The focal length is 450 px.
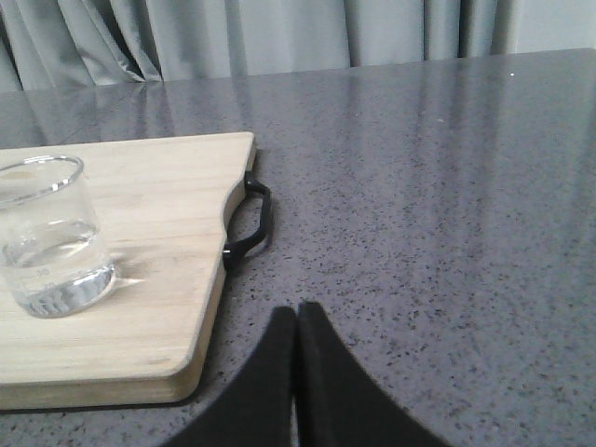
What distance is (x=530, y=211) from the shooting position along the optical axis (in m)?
0.292

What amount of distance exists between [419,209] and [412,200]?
0.013 meters

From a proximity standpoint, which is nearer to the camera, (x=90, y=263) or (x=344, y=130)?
(x=90, y=263)

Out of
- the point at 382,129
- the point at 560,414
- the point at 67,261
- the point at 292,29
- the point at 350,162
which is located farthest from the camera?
the point at 292,29

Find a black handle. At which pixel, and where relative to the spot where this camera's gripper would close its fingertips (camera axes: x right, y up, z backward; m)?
(266, 216), offset (-0.023, 0.030, -0.177)

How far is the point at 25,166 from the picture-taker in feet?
0.717

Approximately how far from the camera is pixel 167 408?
0.185 metres

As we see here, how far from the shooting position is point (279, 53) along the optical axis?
0.715m

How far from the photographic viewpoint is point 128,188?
0.331 m

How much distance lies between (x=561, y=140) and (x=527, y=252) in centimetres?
18.2

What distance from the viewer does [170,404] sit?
0.613 ft

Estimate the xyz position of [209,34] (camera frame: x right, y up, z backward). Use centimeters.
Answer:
(-14.4, 27.8, -71.5)

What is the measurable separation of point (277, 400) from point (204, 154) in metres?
0.323

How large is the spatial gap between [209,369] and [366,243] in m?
0.121

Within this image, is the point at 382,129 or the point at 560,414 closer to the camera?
the point at 560,414

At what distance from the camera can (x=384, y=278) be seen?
0.246 m

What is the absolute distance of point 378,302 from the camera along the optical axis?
0.230m

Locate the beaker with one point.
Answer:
(47,237)

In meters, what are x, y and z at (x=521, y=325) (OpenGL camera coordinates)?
(0.100, -0.051, -0.209)
